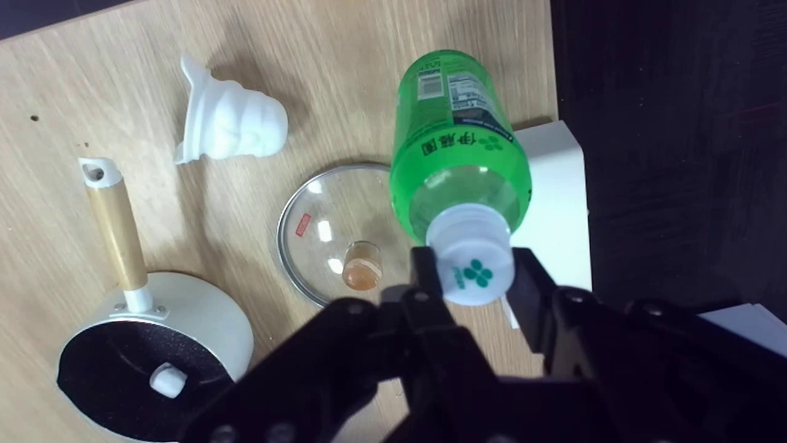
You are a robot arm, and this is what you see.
1. Express the location of the bottle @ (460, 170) relative to the camera as a 3D vector in millimetres, with the axes being x right, y down, z forward.
(26, -21, 176)
